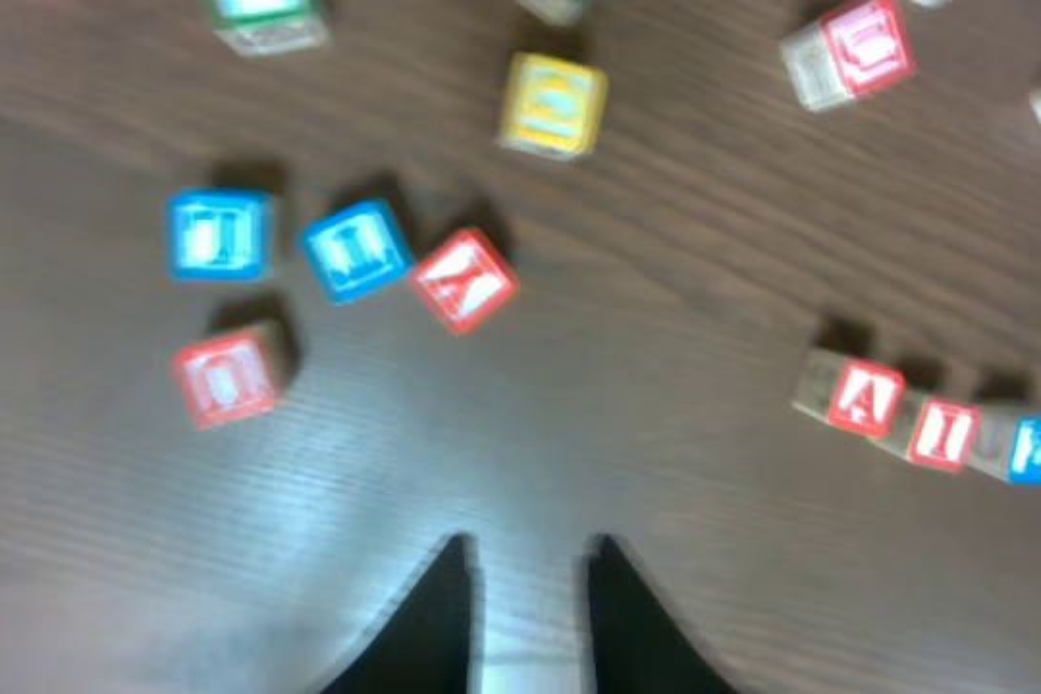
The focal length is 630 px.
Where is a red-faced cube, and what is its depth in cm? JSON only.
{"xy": [226, 365], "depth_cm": 23.3}
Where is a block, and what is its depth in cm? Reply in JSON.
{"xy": [556, 87], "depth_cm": 23.1}
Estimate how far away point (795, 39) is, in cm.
26.0
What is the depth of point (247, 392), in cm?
23.6
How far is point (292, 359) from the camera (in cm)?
26.6
